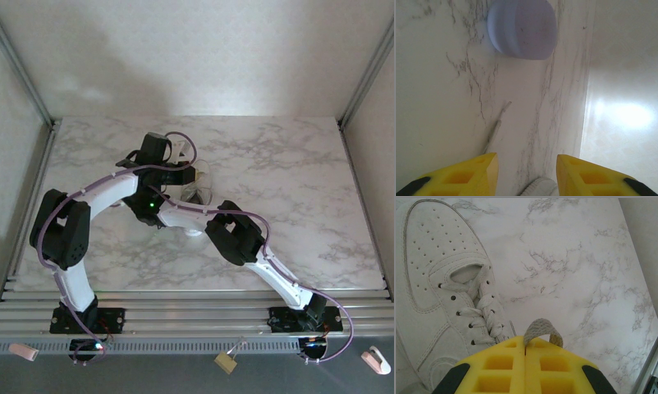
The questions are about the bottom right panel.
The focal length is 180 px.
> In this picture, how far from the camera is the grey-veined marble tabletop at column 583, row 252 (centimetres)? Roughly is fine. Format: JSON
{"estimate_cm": 37}
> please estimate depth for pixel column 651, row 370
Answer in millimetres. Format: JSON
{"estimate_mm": 487}
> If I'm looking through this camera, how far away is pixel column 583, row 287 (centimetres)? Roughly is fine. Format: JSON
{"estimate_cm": 35}
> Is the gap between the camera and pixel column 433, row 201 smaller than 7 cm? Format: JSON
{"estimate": false}
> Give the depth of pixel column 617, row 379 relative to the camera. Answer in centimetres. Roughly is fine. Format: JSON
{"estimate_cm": 38}
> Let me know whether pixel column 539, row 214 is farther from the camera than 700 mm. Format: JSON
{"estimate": false}
